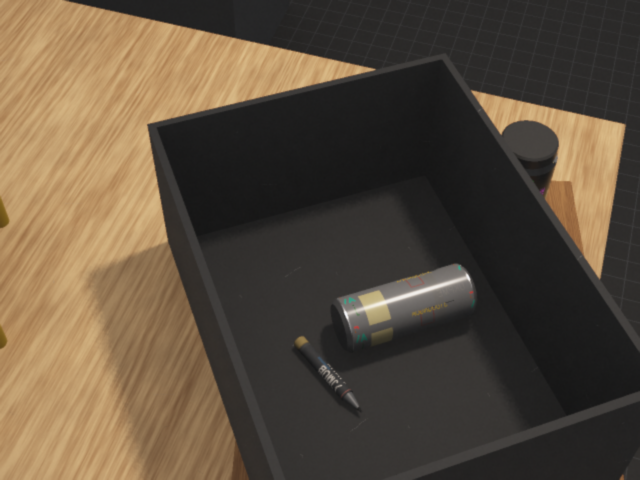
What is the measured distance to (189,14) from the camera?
204.8 centimetres

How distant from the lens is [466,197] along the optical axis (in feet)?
3.149

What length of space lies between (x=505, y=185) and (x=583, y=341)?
159mm

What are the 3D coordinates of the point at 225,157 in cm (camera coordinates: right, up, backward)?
(-9.2, 8.0, -92.3)

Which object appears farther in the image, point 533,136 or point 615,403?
point 533,136

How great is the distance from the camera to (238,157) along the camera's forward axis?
3.049ft

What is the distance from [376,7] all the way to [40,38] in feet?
4.440

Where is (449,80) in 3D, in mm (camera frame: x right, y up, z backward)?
(126, 155, -923)

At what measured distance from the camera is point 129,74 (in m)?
1.160

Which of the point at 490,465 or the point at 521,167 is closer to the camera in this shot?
the point at 490,465

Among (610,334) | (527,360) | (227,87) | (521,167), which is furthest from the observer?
(227,87)

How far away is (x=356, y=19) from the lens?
7.813ft

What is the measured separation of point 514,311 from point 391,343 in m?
0.124

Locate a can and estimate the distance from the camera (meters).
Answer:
(403, 307), 0.884 meters

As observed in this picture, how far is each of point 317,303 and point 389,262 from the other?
91mm

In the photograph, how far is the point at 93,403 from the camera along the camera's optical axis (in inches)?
34.48

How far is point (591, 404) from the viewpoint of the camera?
0.817 metres

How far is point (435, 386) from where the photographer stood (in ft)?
2.912
